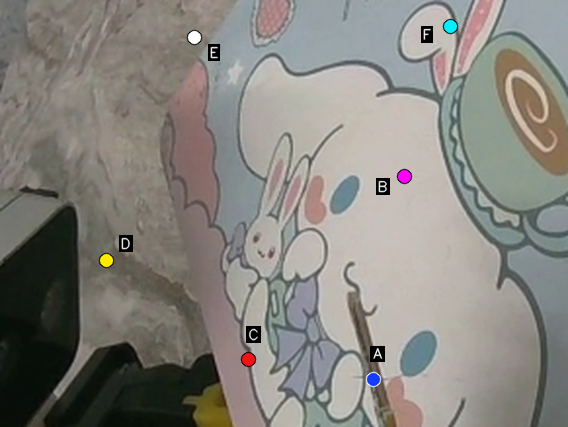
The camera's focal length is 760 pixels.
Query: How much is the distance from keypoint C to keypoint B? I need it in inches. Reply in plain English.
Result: roughly 1.9 inches
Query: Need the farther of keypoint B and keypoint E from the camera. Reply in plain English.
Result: Probably keypoint E.
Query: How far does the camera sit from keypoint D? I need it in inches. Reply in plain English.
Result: Somewhere near 15.5 inches.
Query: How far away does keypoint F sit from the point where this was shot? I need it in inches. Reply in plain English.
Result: It's roughly 4.8 inches from the lens.
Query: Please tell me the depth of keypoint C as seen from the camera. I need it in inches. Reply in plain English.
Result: The camera is 5.8 inches from keypoint C.
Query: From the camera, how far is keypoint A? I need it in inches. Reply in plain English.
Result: About 4.4 inches from the camera.
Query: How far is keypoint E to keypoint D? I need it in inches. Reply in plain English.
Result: They're about 4.6 inches apart.
